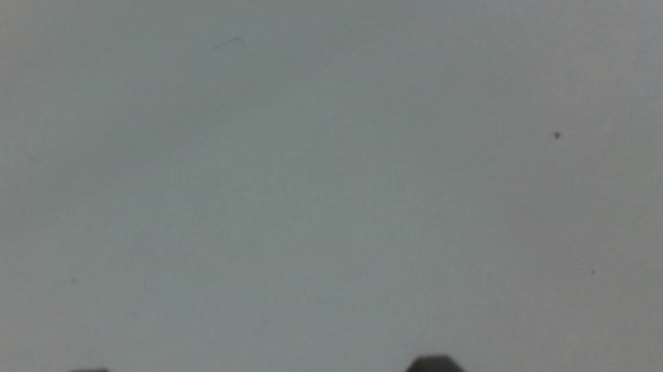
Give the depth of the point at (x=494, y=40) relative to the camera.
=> about 48.0 centimetres
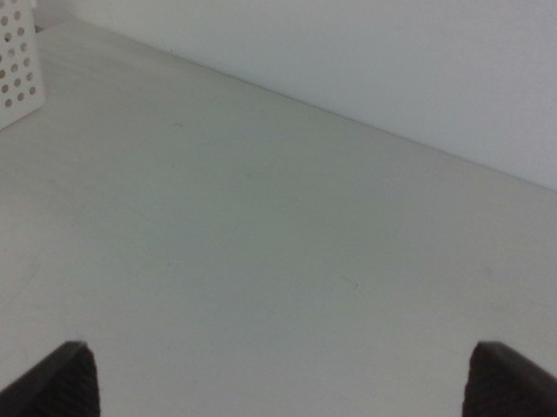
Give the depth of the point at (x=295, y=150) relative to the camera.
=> about 63.6 centimetres
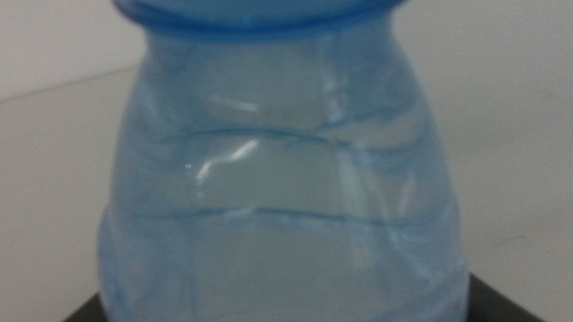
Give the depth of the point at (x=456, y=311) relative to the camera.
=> about 9.2 centimetres
